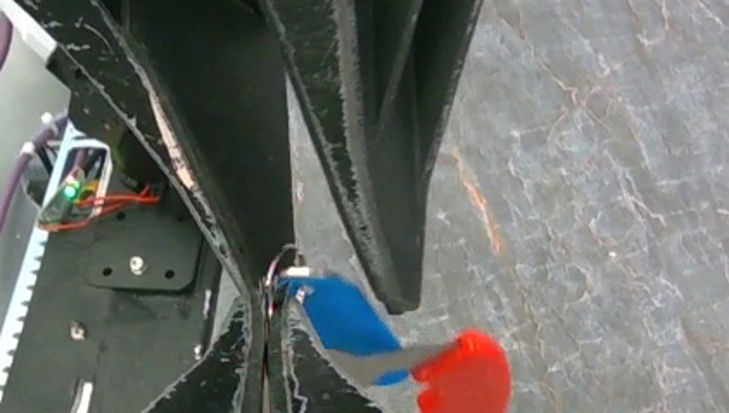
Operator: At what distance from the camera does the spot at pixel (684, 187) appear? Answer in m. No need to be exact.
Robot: 0.47 m
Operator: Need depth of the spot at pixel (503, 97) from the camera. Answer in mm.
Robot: 515 mm
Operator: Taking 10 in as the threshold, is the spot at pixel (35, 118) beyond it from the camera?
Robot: yes
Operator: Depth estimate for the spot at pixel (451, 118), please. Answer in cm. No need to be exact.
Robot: 51 cm
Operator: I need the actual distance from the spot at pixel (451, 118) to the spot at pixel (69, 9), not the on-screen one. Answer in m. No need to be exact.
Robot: 0.39 m
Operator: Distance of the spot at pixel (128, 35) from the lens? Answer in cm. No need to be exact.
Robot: 14 cm
